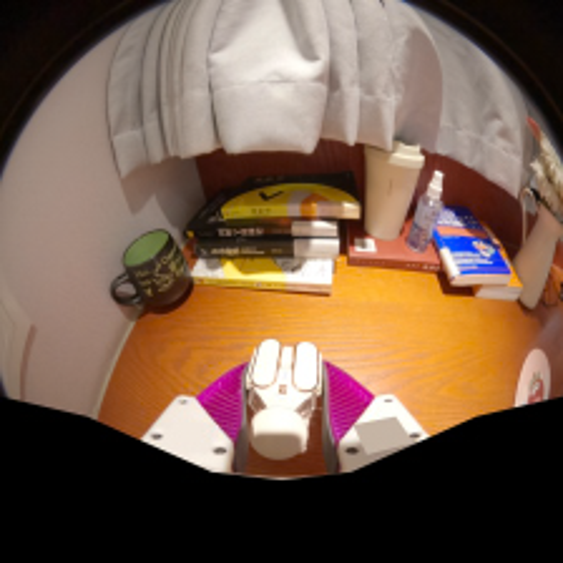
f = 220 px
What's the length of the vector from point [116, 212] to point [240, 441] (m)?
0.321 meters
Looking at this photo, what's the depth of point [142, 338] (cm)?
27.2 centimeters
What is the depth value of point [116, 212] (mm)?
237 millimeters
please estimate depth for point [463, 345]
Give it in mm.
208 millimeters
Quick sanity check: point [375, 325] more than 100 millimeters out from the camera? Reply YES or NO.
YES
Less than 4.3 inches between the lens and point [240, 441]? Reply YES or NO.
YES
